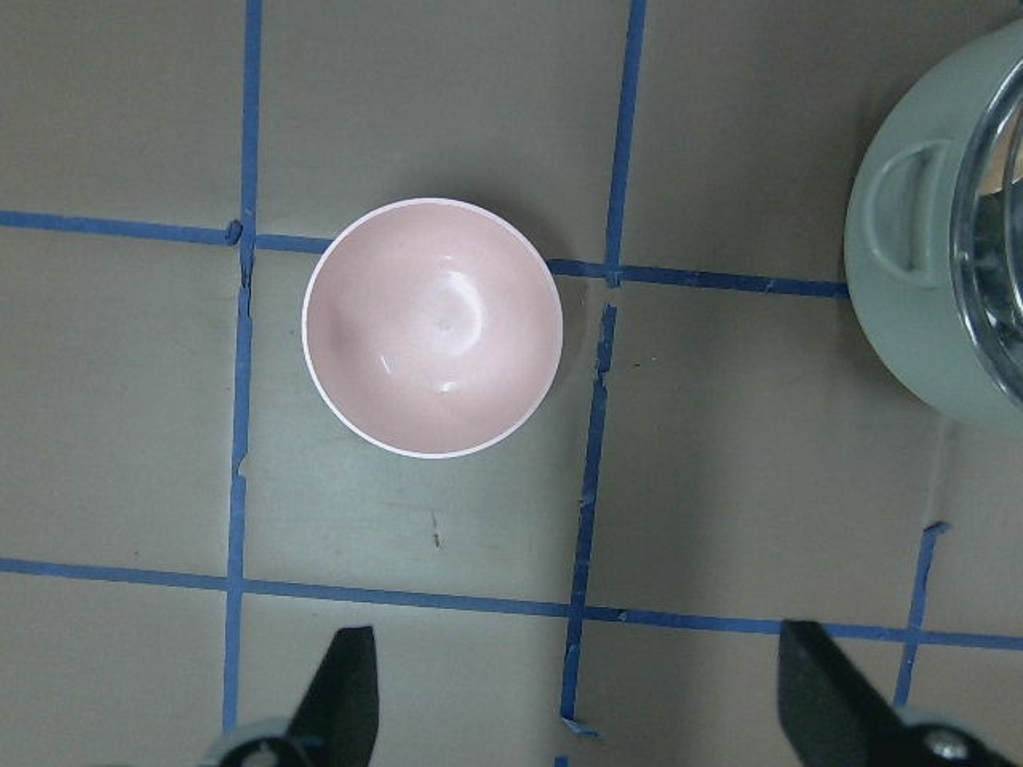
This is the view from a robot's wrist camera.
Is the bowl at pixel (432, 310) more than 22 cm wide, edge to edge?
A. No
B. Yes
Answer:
A
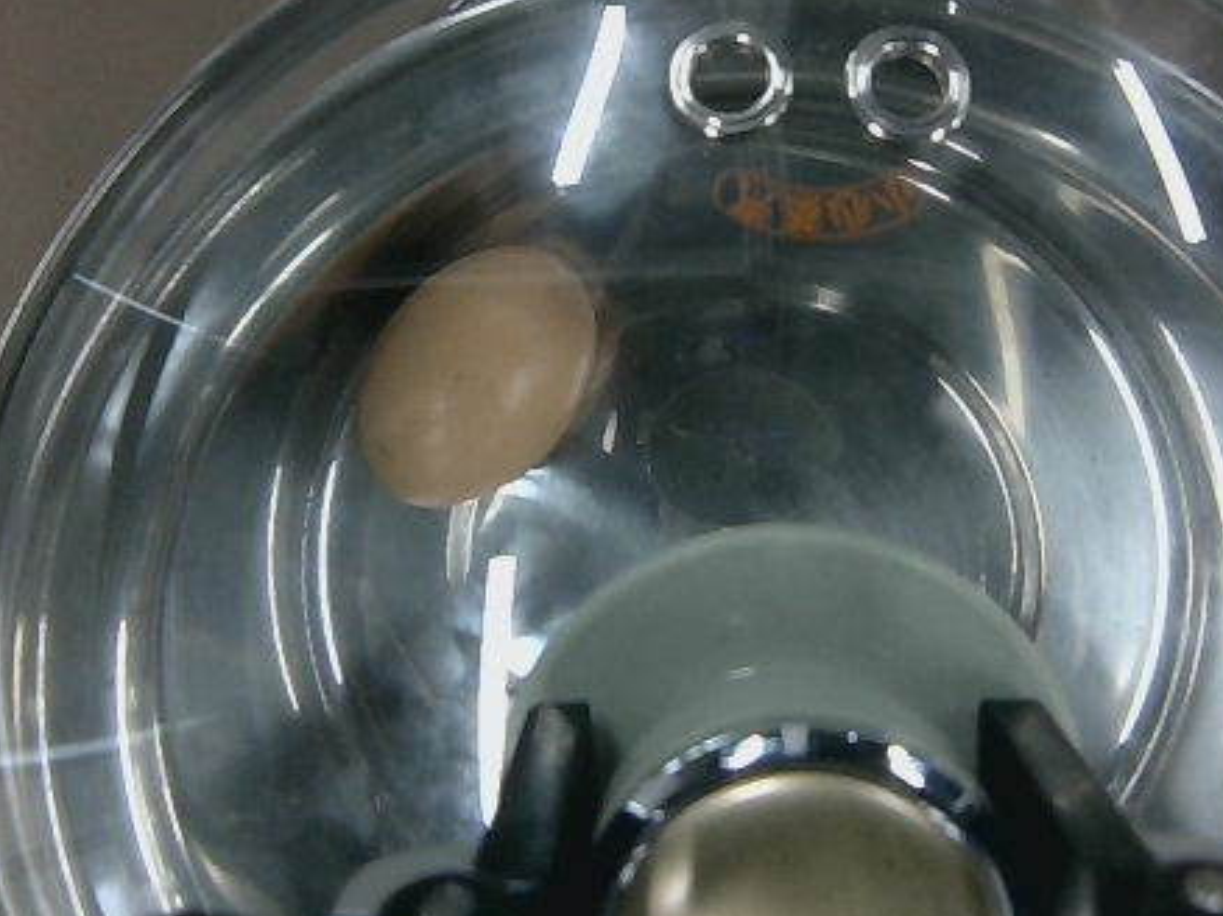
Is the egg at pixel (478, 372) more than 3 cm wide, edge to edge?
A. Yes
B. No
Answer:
A
